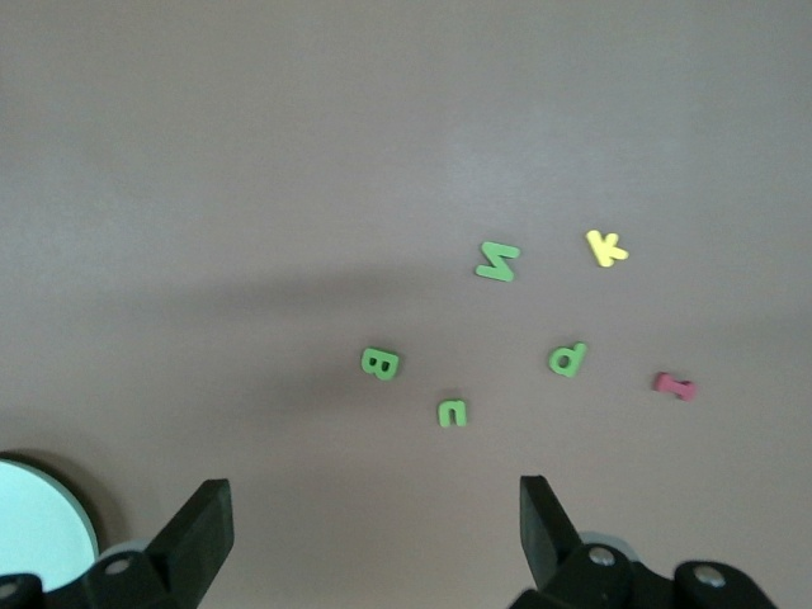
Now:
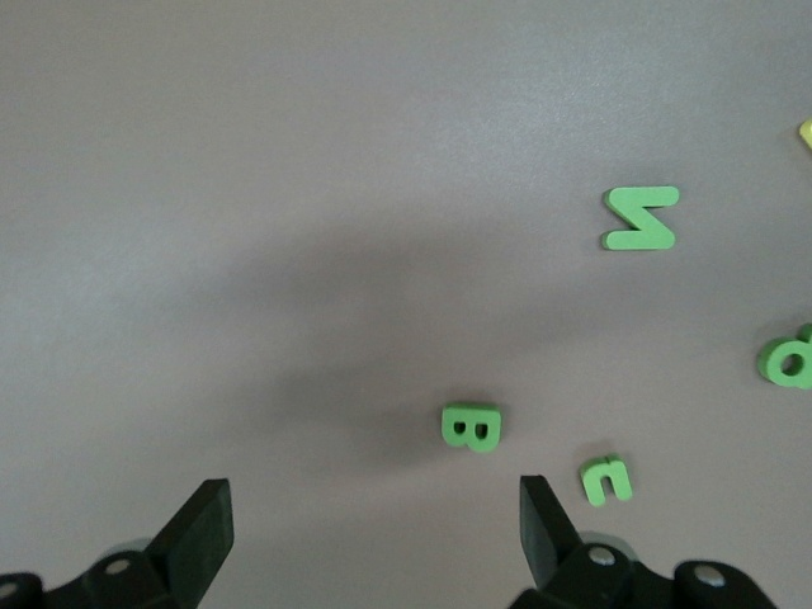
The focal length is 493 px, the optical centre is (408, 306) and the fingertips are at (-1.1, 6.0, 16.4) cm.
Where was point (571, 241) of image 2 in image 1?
[458, 266]
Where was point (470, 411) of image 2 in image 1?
[381, 353]
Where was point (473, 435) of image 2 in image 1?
[380, 368]
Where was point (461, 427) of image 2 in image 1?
[373, 361]
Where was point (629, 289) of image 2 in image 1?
[485, 301]
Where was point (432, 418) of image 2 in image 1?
[357, 355]
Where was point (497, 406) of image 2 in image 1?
[398, 353]
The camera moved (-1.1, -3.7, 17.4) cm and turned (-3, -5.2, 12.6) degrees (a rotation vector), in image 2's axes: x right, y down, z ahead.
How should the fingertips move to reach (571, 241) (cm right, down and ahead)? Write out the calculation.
Same point in image 1: (458, 266)
Lens distortion: small
With the camera's turn undone = (458, 266) rotated by (3, 5.2, -12.6) degrees = (491, 224)
Parallax in x = 491 - 571 = -80 px
Pixels from centre = 491 - 408 = 83 px
Depth = (focal length × move right - pixels from centre × move ahead) / parallax = (493 × (-1.1) - 83 × 17.4) / (-80) = (-542.3 - 1444.2) / (-80) = -1986.5 / (-80) = 24.8 cm
Right of the camera = (x - centre x) × depth / focal length = (571 - 408) × 24.8 / 493 = 8.2 cm
Down from the camera = (y - centre y) × depth / focal length = (241 - 306) × 24.8 / 493 = -3.3 cm
Offset = (right, down, depth) - fingertips = (8.2, -3.3, 24.8) - (-1.1, 6.0, 16.4) = (9.3, -9.3, 8.4) cm
Between the fingers? no
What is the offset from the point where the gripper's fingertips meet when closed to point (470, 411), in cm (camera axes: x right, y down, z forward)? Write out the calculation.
Same point in image 1: (381, 353)
Lens distortion: small
With the camera's turn undone = (381, 353) rotated by (3, 5.2, -12.6) degrees = (433, 327)
Parallax in y = 327 - 411 = -84 px
Pixels from centre = 327 - 306 = 21 px
Depth = (focal length × move down - pixels from centre × move ahead) / parallax = (493 × (-3.7) - 21 × 17.4) / (-84) = (-1824.1 - 365.4) / (-84) = -2189.5 / (-84) = 26.1 cm
Right of the camera = (x - centre x) × depth / focal length = (470 - 408) × 26.1 / 493 = 3.3 cm
Down from the camera = (y - centre y) × depth / focal length = (411 - 306) × 26.1 / 493 = 5.6 cm
Offset = (right, down, depth) - fingertips = (3.3, 5.6, 26.1) - (-1.1, 6.0, 16.4) = (4.4, -0.4, 9.7) cm
Between the fingers? no
